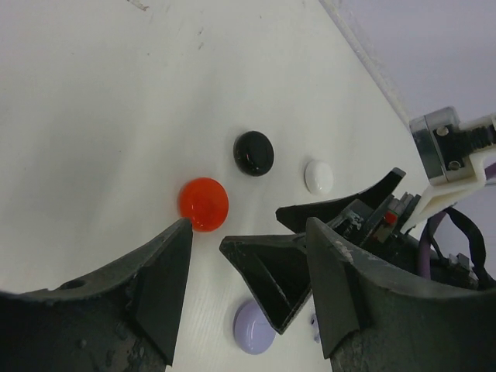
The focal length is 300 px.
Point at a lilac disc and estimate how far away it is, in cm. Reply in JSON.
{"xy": [253, 332], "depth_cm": 28.7}
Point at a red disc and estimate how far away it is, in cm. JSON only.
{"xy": [204, 201], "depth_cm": 26.5}
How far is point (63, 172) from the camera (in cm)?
20.7
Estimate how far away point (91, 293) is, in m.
0.06
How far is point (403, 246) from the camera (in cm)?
18.4
